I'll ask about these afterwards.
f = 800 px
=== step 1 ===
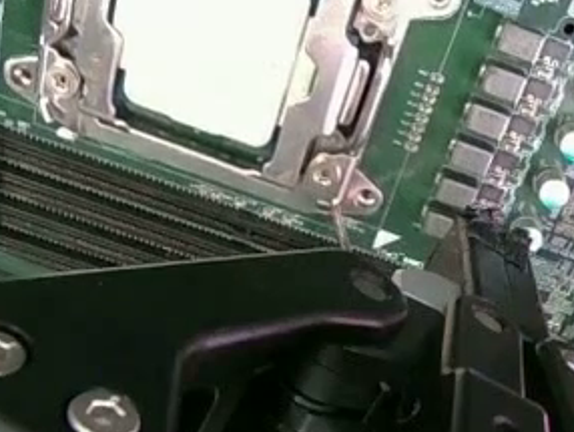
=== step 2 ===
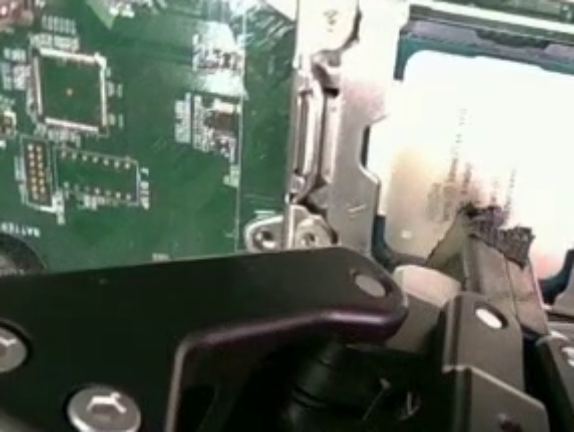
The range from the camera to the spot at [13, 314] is 0.083 m.
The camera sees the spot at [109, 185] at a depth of 0.193 m.
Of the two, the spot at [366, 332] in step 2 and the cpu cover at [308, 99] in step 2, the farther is the cpu cover at [308, 99] in step 2.
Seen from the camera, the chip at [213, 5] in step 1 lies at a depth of 0.197 m.
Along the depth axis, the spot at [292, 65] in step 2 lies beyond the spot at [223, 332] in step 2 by 0.077 m.
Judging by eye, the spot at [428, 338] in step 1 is 0.112 m from the camera.
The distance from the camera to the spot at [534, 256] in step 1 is 0.216 m.
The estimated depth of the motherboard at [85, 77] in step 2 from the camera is 0.185 m.
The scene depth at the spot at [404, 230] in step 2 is 0.166 m.
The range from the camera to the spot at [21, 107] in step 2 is 0.192 m.
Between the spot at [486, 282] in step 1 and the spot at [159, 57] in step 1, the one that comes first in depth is the spot at [486, 282] in step 1.
